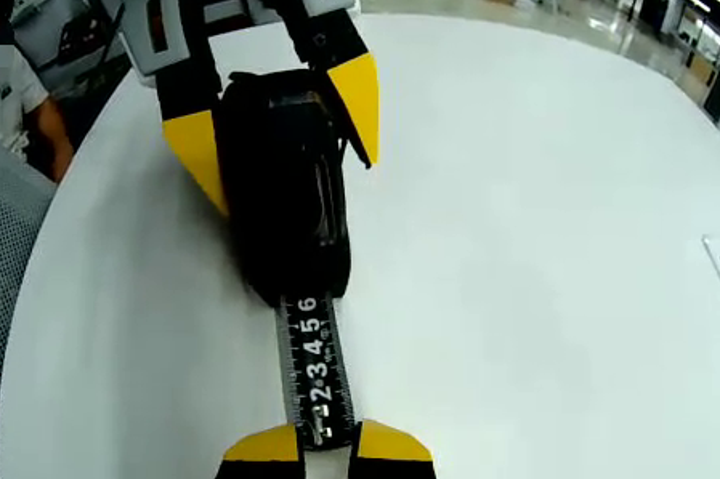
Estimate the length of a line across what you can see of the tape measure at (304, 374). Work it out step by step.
Physical span: about 2.2 cm
Opposite edges: (284, 378), (343, 368)
Span in the image = sqrt((343 - 284)^2 + (378 - 368)^2) = 60 px
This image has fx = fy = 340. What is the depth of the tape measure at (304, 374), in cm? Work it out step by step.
Distance = focal length * physical span / span in the image = 340 * 2.2 / 60 = 12.5 cm
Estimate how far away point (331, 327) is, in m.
0.134
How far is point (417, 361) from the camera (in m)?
0.141
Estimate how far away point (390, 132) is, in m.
0.221
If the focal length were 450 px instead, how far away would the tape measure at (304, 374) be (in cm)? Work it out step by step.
Distance = focal length * physical span / span in the image = 450 * 2.2 / 60 = 16.5 cm
